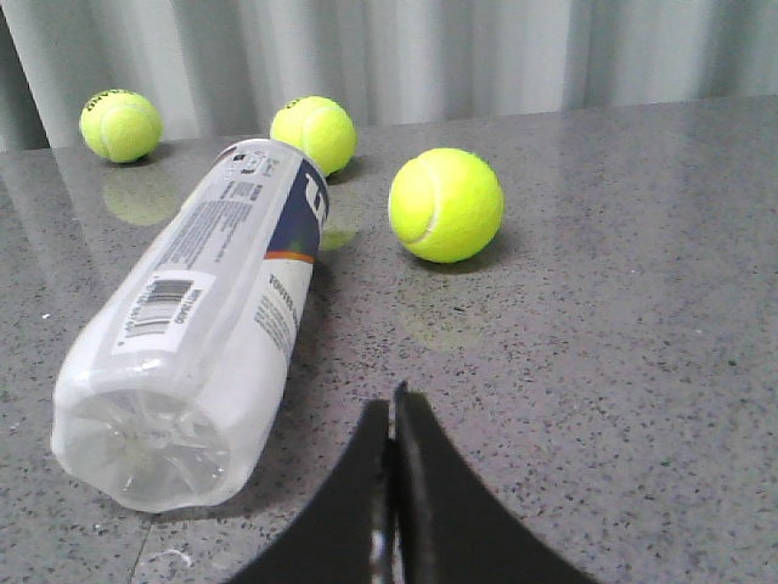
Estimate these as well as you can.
How much farther forward along the gripper's pointing direction is the tennis can @ column 214, row 318 than the fingertips?
3.5 inches
how far is the ball @ column 445, row 205 away from the gripper tips
8.7 inches
quick check: the tennis can @ column 214, row 318 left or right of the tool tip
Left
